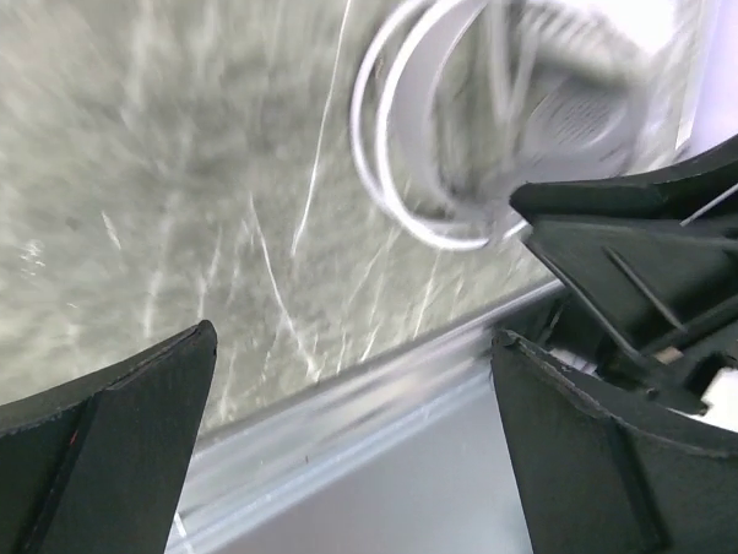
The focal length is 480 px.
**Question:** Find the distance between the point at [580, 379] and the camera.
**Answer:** 10.0 centimetres

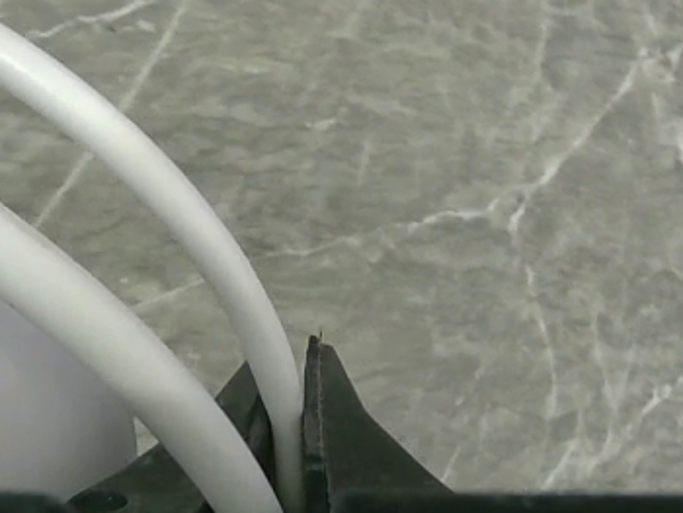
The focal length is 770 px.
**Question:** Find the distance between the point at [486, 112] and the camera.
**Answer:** 45.5 centimetres

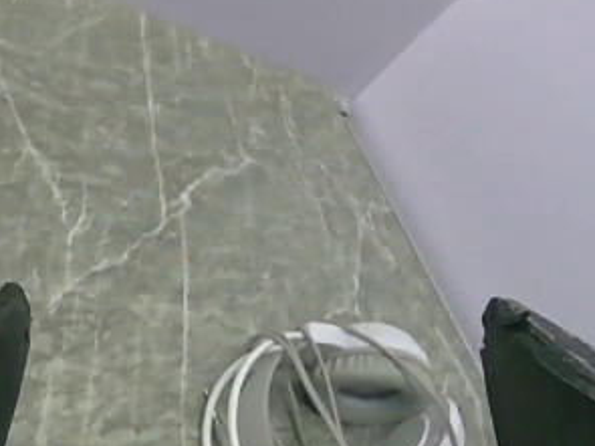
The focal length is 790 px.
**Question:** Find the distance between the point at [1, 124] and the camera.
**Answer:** 61.9 centimetres

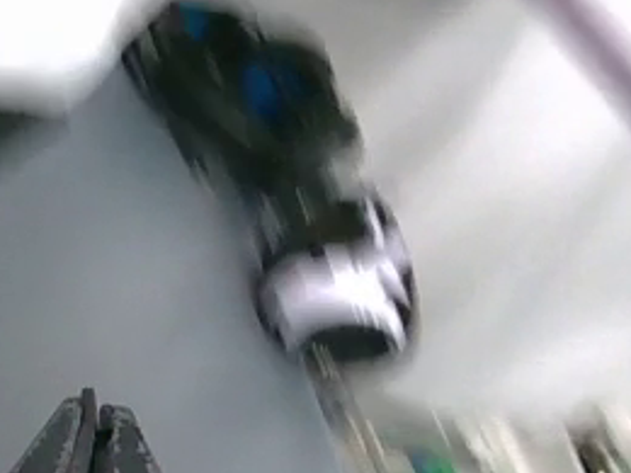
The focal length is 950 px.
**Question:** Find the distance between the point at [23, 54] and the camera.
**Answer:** 20.9 centimetres

